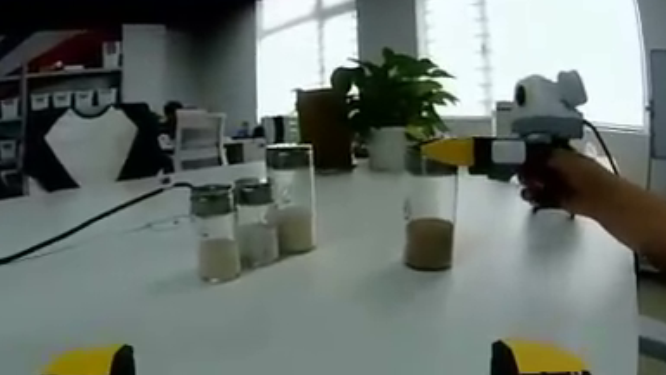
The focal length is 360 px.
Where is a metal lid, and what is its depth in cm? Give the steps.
Position in the image: (213, 199)
Edge pixels: (191, 201), (234, 201)
Size in the image = 234 − 191 = 43 px
True size ≈ 4.1 cm
Distance from the camera = focal length × true size ÷ size in the image = 360 × 4.1 ÷ 43 = 34.3 cm
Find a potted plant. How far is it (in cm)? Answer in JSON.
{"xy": [395, 95], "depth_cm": 101.1}
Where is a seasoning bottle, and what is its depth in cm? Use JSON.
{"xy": [291, 158], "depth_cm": 40.0}
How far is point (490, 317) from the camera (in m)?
0.25
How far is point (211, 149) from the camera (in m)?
3.15
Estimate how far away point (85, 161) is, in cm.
98.3
